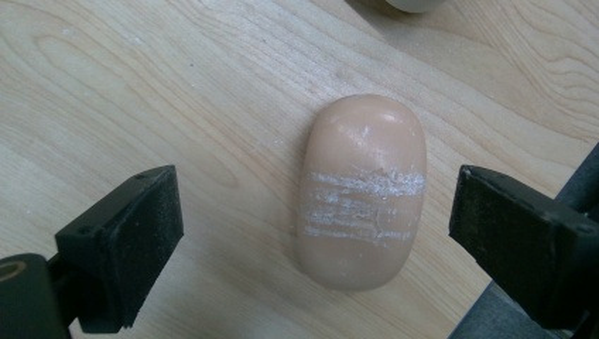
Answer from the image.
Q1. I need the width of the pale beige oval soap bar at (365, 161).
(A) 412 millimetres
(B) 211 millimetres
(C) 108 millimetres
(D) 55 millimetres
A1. (D) 55 millimetres

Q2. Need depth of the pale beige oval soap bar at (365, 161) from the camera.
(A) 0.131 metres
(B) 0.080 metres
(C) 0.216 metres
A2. (A) 0.131 metres

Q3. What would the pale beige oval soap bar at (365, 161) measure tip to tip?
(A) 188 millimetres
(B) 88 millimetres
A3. (B) 88 millimetres

